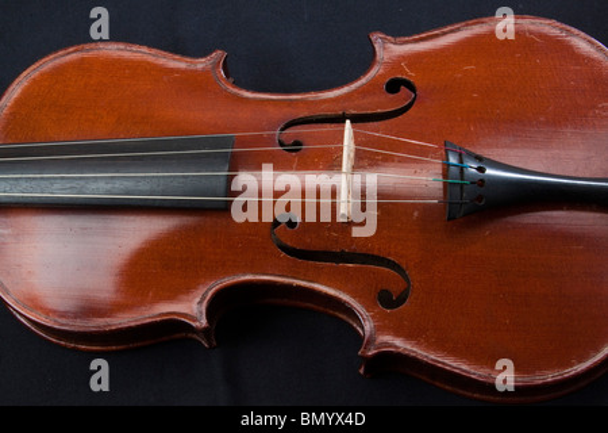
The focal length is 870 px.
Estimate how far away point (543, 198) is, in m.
0.383
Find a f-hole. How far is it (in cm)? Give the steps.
Location: (351, 117)
Endpoints: (277, 141), (416, 91)
Size in pixels = √((416 - 277)² + (141 - 91)²) = 148 px
Physical size ≈ 7.1 cm
Depth = focal length × physical size / size in pixels = 870 × 7.1 / 148 = 41.7 cm
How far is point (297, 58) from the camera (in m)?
0.520
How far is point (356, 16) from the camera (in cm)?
52.5
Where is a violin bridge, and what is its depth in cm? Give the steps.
Location: (346, 175)
Endpoints: (345, 221), (347, 119)
Size in pixels = √((347 - 345)² + (221 - 119)²) = 102 px
Physical size ≈ 4.5 cm
Depth = focal length × physical size / size in pixels = 870 × 4.5 / 102 = 38.4 cm
